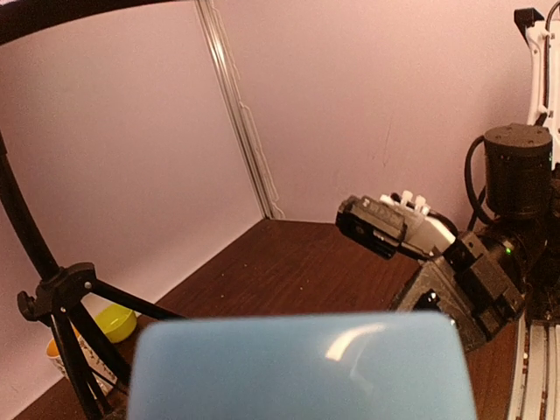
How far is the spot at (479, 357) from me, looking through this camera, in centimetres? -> 30.1
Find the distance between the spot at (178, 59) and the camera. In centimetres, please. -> 69.7
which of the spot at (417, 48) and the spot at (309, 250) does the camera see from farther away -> spot at (309, 250)
